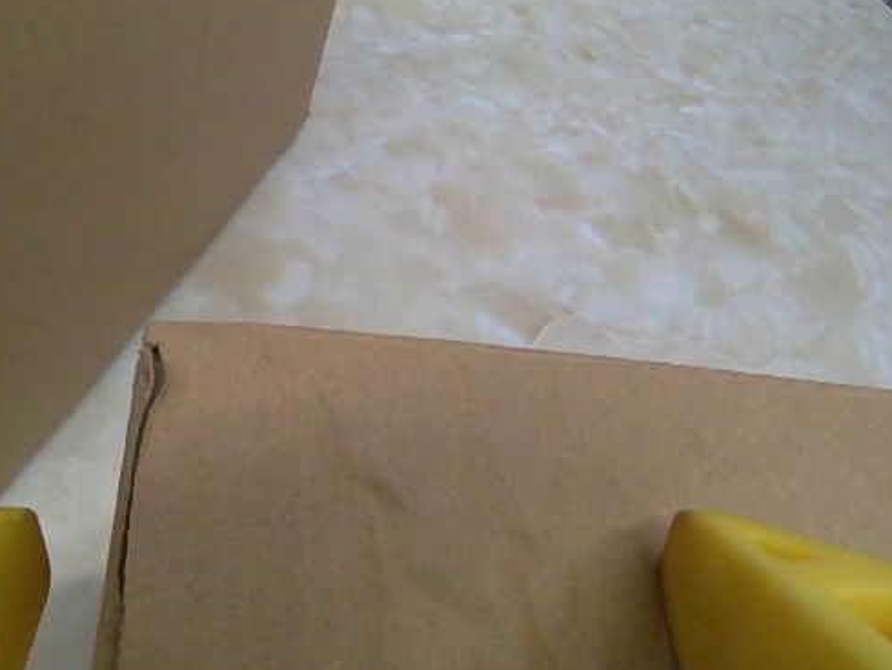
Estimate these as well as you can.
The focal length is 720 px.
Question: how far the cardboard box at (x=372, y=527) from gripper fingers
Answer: 0.5 centimetres from the fingertips.

